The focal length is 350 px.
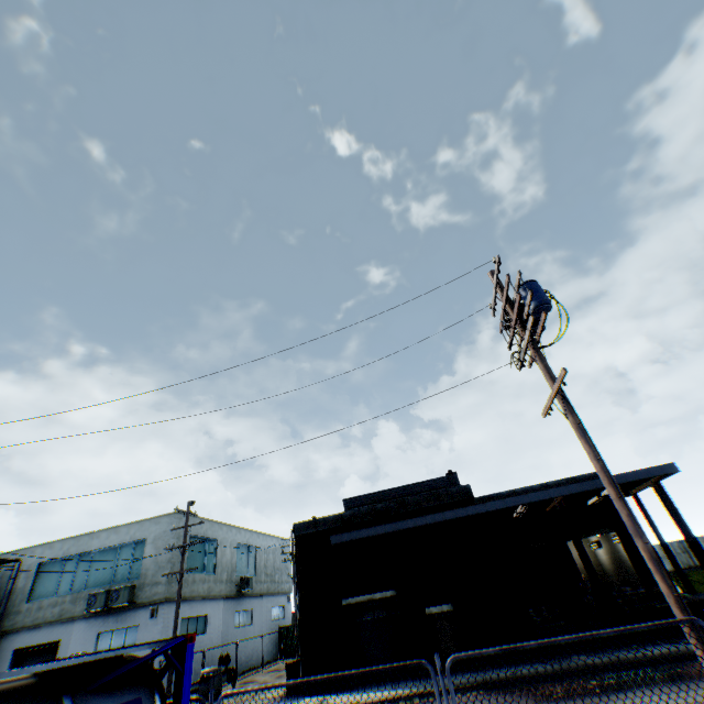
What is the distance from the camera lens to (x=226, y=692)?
5.71m

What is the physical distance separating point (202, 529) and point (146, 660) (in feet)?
80.1

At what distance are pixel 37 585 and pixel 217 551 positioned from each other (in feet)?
38.6

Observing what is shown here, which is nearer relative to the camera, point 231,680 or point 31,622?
point 231,680

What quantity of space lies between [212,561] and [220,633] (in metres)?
4.72

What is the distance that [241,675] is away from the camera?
25.7 m

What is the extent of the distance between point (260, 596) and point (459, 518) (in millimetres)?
23668

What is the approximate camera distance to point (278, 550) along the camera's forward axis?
36938 millimetres

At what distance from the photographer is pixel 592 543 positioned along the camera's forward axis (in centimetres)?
2416

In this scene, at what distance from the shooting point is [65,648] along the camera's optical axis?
2175 centimetres

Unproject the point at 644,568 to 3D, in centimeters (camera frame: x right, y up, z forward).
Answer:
(1493, -1105, 1800)

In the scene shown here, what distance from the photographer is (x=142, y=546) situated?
24.0 metres

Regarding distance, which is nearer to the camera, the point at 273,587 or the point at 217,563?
the point at 217,563

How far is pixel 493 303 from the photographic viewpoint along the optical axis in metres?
10.1

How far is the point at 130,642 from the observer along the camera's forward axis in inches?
830

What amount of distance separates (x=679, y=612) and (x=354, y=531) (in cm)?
1396

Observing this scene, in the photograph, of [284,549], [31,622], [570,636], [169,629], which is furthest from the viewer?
[284,549]

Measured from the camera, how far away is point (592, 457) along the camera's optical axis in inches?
269

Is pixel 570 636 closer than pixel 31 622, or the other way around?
pixel 570 636

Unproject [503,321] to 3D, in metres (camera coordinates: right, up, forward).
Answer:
(4.16, 0.83, 9.68)

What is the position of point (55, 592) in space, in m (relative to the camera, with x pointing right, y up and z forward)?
(-20.15, -16.33, 23.92)

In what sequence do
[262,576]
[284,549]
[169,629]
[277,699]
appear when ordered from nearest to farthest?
[277,699], [169,629], [262,576], [284,549]

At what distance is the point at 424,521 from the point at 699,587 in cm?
2798
